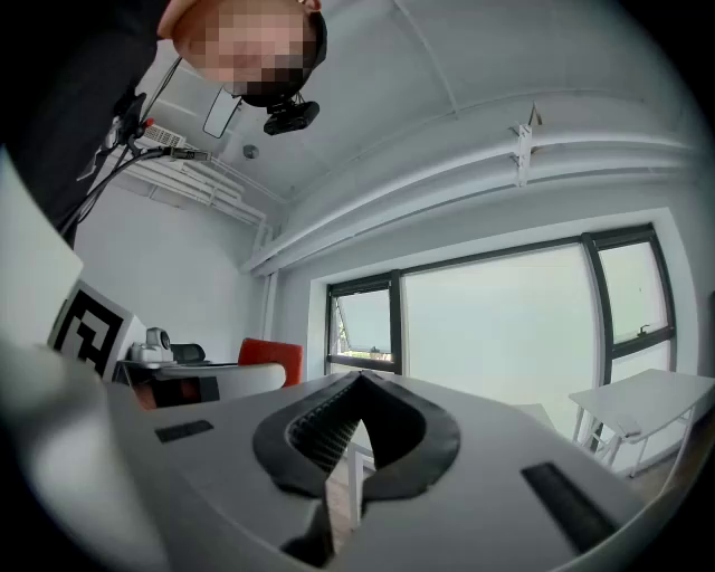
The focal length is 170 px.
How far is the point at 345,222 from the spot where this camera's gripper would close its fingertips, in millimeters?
1229

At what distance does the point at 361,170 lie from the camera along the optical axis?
155.9 cm

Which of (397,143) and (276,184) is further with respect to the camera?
(276,184)

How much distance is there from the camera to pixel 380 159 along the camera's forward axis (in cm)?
143.1

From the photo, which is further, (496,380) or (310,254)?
(310,254)

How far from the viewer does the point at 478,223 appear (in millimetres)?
935

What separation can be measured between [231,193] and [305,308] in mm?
1742

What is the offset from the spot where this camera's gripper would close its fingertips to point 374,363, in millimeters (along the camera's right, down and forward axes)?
(147, 643, 1371)

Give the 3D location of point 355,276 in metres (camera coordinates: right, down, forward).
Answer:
(-0.038, -0.120, 1.729)

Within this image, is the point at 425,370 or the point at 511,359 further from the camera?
the point at 425,370

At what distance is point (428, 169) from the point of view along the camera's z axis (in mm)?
701

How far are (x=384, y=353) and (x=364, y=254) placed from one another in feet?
3.54

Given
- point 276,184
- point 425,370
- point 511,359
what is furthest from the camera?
point 276,184

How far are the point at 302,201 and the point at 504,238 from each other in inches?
92.38

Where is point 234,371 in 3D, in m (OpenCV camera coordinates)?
(-0.085, 0.057, 0.093)

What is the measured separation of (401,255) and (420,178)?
58.1 centimetres

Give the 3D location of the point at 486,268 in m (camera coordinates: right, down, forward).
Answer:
(0.997, -0.153, 1.142)

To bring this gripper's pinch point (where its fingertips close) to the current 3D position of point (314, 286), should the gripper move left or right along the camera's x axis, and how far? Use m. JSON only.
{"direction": "left", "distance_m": 0.506}

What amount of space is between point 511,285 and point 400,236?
0.94 meters

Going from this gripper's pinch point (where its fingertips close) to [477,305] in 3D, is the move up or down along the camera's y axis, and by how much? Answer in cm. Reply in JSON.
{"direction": "down", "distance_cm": 8.1}

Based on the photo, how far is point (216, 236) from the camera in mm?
1852

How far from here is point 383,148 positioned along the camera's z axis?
4.715 feet

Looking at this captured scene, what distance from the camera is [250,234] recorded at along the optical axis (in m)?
2.26

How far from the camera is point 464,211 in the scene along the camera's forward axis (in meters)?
1.00

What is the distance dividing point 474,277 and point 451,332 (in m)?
0.47

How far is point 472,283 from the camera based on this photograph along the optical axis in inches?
47.13

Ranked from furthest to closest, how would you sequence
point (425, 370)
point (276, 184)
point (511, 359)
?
point (276, 184)
point (425, 370)
point (511, 359)
